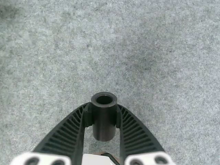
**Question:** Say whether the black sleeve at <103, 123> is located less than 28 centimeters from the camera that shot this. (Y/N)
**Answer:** Y

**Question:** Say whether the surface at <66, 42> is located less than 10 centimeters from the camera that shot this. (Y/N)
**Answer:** N

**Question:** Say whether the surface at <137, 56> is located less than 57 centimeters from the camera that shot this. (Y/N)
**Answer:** Y

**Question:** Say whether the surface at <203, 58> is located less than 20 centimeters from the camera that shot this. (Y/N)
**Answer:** N

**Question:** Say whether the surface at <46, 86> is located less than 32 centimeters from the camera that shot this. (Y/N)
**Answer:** Y

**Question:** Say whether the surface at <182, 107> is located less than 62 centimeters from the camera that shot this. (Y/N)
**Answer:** Y

